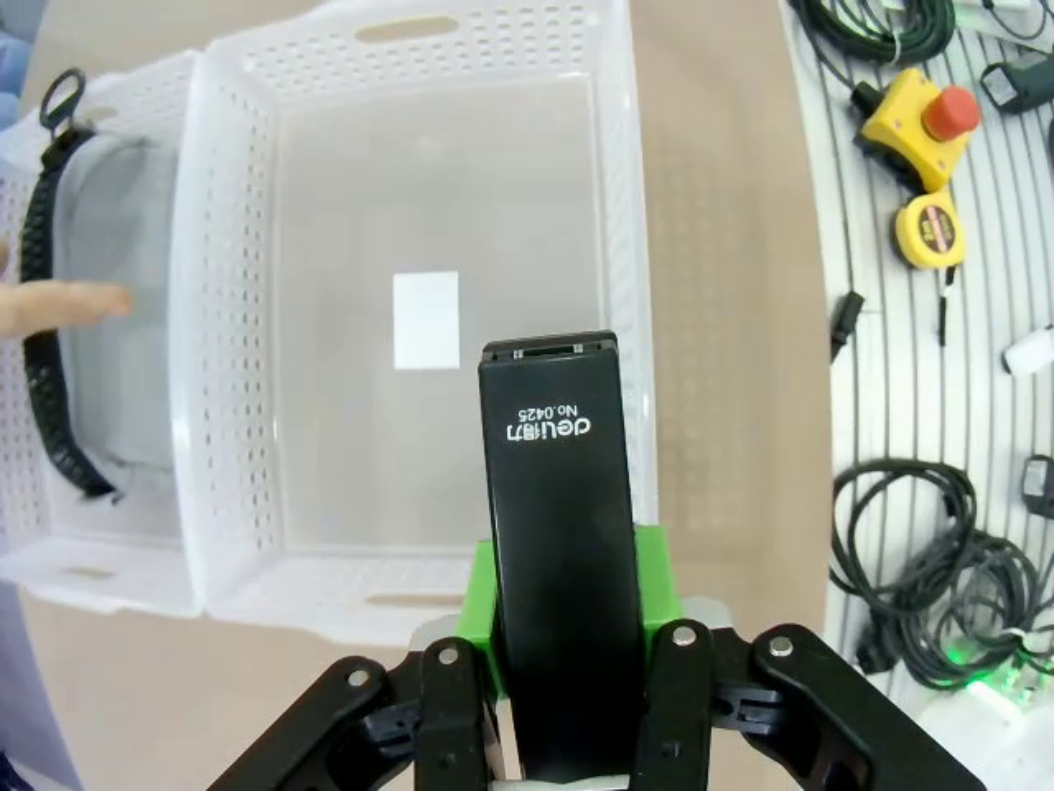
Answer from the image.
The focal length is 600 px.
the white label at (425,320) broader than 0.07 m No
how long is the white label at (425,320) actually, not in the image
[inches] 2.0 in
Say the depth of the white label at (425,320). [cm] 30.9 cm
